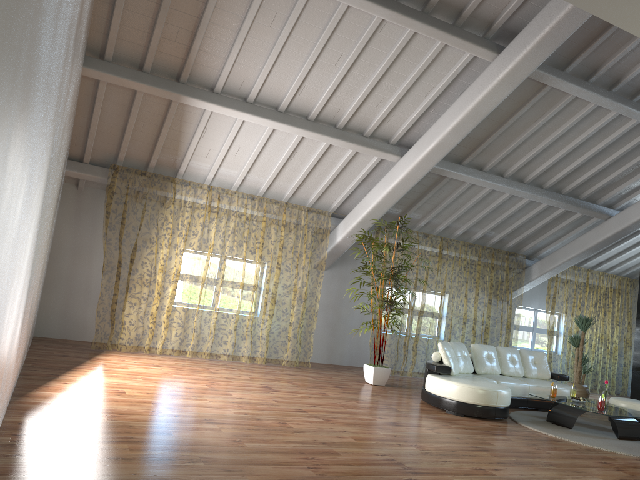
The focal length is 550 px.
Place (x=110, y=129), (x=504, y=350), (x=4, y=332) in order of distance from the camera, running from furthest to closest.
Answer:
(x=504, y=350) > (x=110, y=129) > (x=4, y=332)

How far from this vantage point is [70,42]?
2.94 m

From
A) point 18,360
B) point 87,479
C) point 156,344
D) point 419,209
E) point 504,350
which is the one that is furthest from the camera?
point 156,344

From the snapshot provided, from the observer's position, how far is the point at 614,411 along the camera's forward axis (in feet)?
21.0

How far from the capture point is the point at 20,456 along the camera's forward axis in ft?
9.95

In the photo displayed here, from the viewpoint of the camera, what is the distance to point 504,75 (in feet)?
20.3

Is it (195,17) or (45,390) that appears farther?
(195,17)

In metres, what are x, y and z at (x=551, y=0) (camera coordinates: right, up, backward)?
(2.37, 2.45, -5.68)

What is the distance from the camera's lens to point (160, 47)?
627 centimetres

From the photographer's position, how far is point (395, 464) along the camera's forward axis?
13.0 ft

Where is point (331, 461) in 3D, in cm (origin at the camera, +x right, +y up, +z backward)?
(8, -152, -380)

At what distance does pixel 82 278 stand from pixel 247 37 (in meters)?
4.48

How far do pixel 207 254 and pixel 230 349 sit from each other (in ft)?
8.80

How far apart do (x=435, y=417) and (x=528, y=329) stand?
22.9ft

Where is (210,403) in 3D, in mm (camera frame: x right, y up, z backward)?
(-1011, -1514, -5136)

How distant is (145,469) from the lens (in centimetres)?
311

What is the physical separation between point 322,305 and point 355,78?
4481 millimetres

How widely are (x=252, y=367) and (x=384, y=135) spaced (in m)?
3.82

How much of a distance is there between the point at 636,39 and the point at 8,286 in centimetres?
707

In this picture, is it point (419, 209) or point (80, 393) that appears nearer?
point (80, 393)

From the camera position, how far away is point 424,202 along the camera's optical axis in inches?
368

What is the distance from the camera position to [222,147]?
772 centimetres

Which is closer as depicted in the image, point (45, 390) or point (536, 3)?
point (45, 390)
